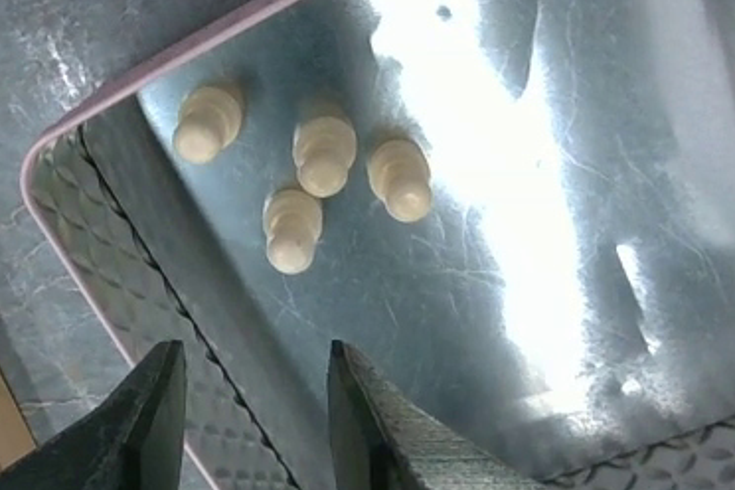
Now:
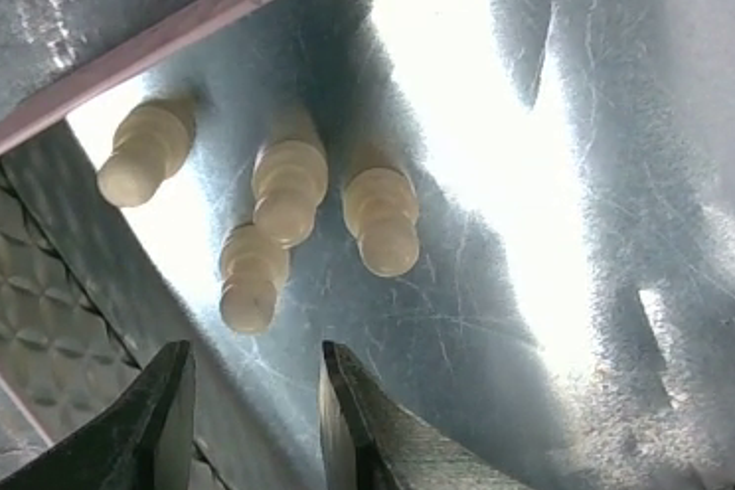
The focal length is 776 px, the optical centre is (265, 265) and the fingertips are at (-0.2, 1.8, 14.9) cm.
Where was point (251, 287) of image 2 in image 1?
[295, 230]
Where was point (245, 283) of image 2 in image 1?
[287, 233]
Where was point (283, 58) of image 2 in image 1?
[319, 47]
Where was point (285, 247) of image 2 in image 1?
[321, 201]
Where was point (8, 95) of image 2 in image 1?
[91, 79]
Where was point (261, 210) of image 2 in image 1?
[304, 166]
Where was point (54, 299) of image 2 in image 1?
[124, 250]
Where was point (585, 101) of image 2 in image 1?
[567, 83]
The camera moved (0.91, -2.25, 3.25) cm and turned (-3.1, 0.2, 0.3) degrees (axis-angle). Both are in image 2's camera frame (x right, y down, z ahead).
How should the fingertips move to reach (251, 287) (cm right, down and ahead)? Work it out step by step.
In image 1: (295, 230)
Lens distortion: small
With the camera's turn undone = (295, 230) rotated by (3.1, -0.2, -0.3) degrees = (292, 188)
Shift in y = 188 − 287 = -99 px
Pixels from centre = 188 − 265 = -77 px
Depth = (focal length × move down − pixels from centre × move ahead) ÷ shift = (776 × (-2.25) − (-77) × 3.25) ÷ (-99) = (-1746 − (-250.25)) ÷ (-99) = -1495.75 ÷ (-99) = 15.1 cm
Right of the camera = (x − centre x) × depth ÷ focal length = (251 − 265) × 15.1 ÷ 776 = -0.3 cm
Down from the camera = (y − centre y) × depth ÷ focal length = (287 − 265) × 15.1 ÷ 776 = 0.4 cm
From the fingertips = (right, down, depth) − fingertips = (-0.3, 0.4, 15.1) − (-0.2, 1.8, 14.9) = (-0.1, -1.4, 0.2) cm
Between the fingers? maybe
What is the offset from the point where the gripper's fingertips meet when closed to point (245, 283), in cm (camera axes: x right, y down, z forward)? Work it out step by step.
In image 1: (287, 233)
Lens distortion: small
With the camera's turn undone = (287, 233) rotated by (3.1, -0.2, -0.3) degrees = (284, 191)
Shift in y = 191 − 283 = -92 px
Pixels from centre = 191 − 265 = -74 px
Depth = (focal length × move down − pixels from centre × move ahead) ÷ shift = (776 × (-2.25) − (-74) × 3.25) ÷ (-92) = (-1746 − (-240.5)) ÷ (-92) = -1505.5 ÷ (-92) = 16.4 cm
Right of the camera = (x − centre x) × depth ÷ focal length = (245 − 265) × 16.4 ÷ 776 = -0.4 cm
Down from the camera = (y − centre y) × depth ÷ focal length = (283 − 265) × 16.4 ÷ 776 = 0.4 cm
From the fingertips = (right, down, depth) − fingertips = (-0.4, 0.4, 16.4) − (-0.2, 1.8, 14.9) = (-0.2, -1.4, 1.5) cm
Between the fingers? no
